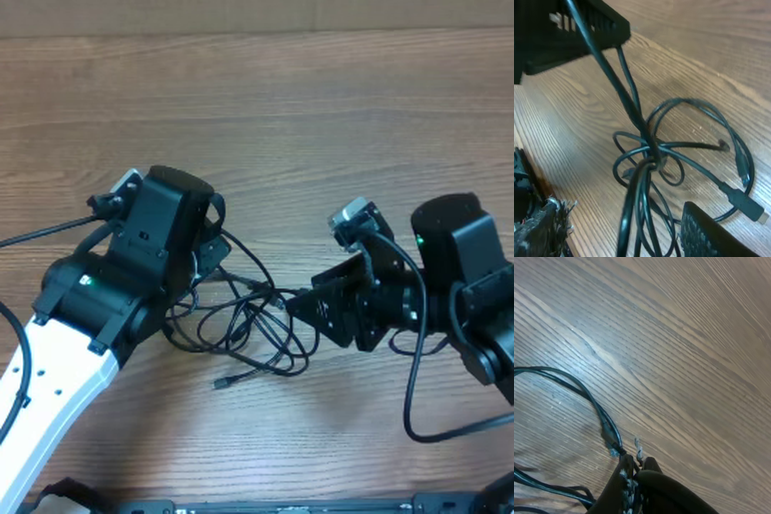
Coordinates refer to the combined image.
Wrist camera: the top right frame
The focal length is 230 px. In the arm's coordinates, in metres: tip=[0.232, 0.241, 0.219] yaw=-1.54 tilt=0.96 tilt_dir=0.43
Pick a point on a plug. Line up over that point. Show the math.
Plug: pixel (743, 203)
Where the gripper would land: (721, 225)
Error right in the picture ≈ 0.029 m
Error up in the picture ≈ 0.023 m
Picture right, in the arm's axes = (cos(yaw), sin(yaw)) = (cos(-1.54), sin(-1.54)) = (0.031, -1.000)
Picture up, in the arm's axes = (-sin(yaw), cos(yaw)) = (1.000, 0.031)
Move = error right × picture right + error up × picture up = 0.029 × (0.031, -1.000) + 0.023 × (1.000, 0.031) = (0.024, -0.028) m
New position = tip + move = (0.232, 0.241) + (0.024, -0.028) = (0.256, 0.213) m
Length of the move = √(0.024² + (-0.028)²) = 0.037 m
Lined up before moving (within 0.02 m)? 0.037 ≥ 0.02, so no
